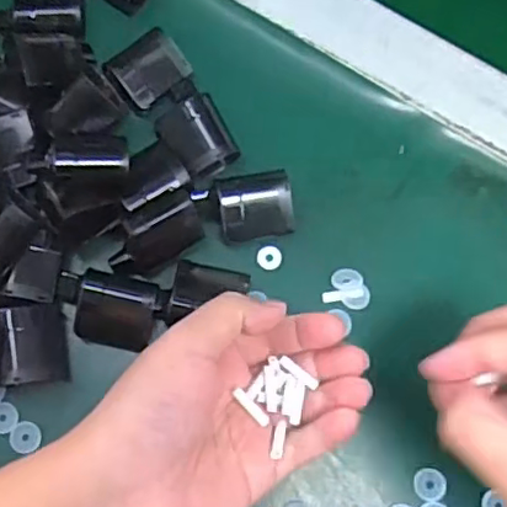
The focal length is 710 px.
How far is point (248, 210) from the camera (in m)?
0.395
